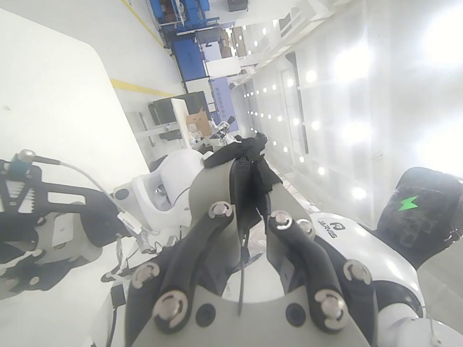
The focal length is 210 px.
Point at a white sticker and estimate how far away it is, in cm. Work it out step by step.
Pixel: (129, 219)
Edges: (121, 212), (140, 232)
Size in pixels = √((140 − 121)² + (232 − 212)²) = 28 px
Real size ≈ 3.3 cm
Distance = focal length × real size / size in pixels = 210 × 3.3 / 28 = 24.8 cm
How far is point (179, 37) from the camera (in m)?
6.03
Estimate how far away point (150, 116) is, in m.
3.33
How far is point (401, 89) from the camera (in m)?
4.14
